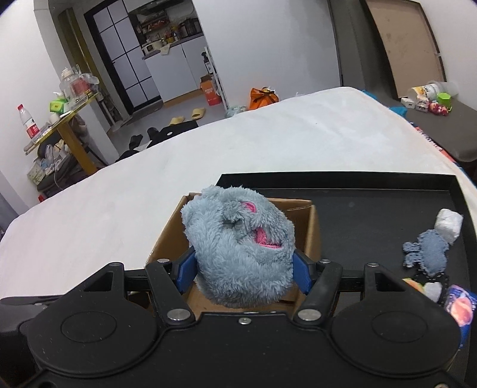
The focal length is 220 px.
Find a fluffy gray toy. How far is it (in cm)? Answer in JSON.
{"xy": [242, 240], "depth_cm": 11.4}
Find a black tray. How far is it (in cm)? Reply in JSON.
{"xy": [368, 213], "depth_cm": 26.0}
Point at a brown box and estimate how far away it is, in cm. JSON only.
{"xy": [173, 243], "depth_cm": 21.8}
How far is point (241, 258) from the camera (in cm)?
10.9
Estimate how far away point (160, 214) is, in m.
0.386
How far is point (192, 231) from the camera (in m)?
0.117
